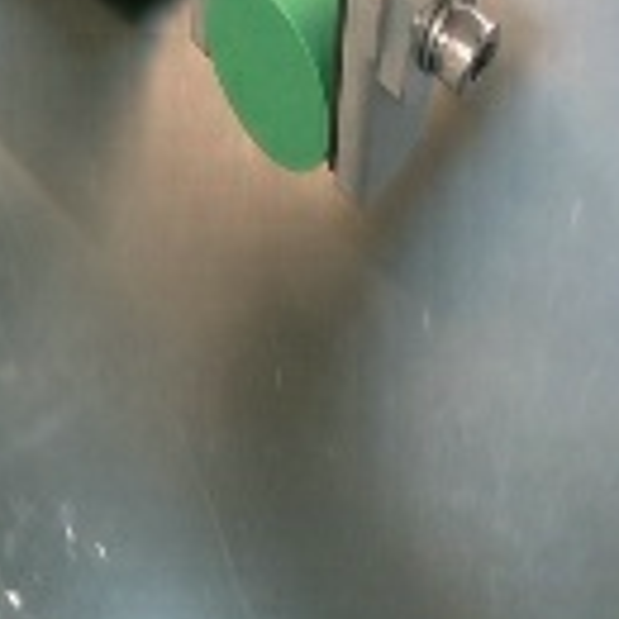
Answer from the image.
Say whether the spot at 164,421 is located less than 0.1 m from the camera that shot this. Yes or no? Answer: no
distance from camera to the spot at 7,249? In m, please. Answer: 0.173 m
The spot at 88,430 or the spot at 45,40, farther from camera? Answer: the spot at 45,40
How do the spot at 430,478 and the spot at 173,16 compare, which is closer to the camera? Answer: the spot at 430,478
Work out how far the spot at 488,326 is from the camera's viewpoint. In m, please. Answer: 0.166 m
